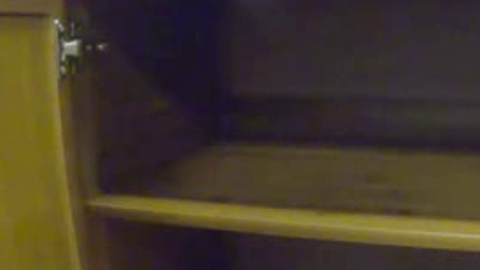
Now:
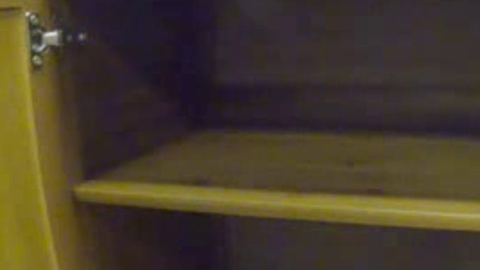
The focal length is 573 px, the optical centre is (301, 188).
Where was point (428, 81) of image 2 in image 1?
[449, 96]
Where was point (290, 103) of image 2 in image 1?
[308, 116]
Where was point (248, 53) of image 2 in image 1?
[267, 64]
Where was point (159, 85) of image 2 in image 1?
[177, 97]
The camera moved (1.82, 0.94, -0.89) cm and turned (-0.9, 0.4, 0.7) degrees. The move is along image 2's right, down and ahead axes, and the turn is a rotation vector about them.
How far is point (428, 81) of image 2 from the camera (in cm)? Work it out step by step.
In image 1: (449, 96)
Lens distortion: too large to triangulate
Depth by eye ≈ 74.3 cm
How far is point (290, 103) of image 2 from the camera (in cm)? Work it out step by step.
In image 1: (308, 116)
Lens distortion: too large to triangulate
Depth by eye ≈ 80.7 cm
